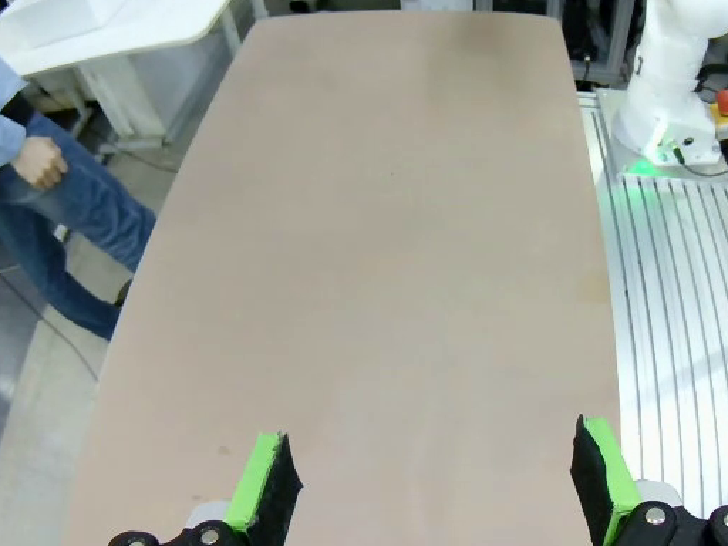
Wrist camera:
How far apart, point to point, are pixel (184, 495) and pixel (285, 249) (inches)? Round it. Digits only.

12

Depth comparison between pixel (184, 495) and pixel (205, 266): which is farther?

pixel (205, 266)

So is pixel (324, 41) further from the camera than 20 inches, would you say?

yes

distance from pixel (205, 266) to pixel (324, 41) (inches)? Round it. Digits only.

20

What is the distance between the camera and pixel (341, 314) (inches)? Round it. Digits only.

23

